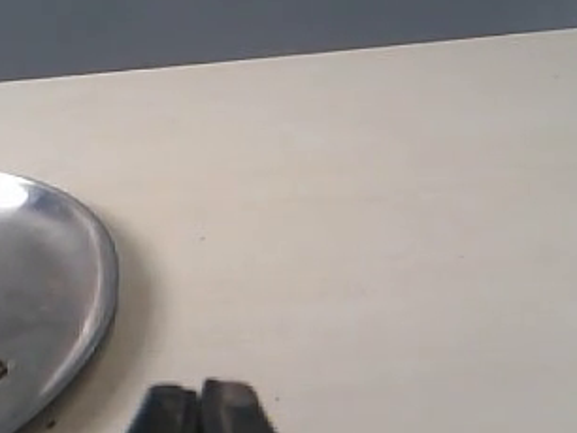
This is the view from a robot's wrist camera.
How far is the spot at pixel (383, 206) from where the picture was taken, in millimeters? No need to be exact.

514 millimeters from the camera.

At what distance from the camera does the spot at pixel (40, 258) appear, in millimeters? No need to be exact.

The spot at pixel (40, 258) sits about 469 millimeters away.

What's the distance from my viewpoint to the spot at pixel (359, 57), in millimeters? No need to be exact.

Roughly 689 millimeters.

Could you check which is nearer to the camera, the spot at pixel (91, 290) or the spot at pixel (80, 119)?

Should be the spot at pixel (91, 290).

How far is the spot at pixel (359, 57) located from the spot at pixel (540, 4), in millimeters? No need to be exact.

Around 401 millimeters, point to point.

